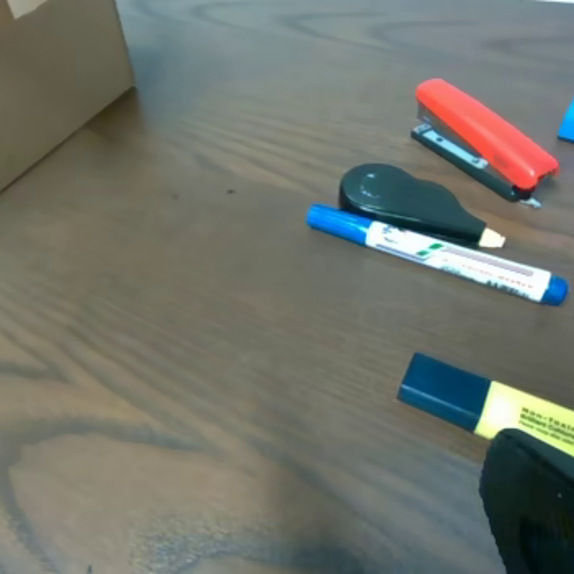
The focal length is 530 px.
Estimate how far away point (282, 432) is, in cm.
23.7
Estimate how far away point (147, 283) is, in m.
0.309
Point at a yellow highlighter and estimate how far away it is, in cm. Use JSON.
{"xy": [470, 401], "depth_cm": 21.9}
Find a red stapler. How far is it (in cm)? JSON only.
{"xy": [466, 133], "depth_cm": 32.5}
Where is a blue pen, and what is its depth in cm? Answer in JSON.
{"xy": [524, 280], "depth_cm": 26.3}
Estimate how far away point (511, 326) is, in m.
0.260
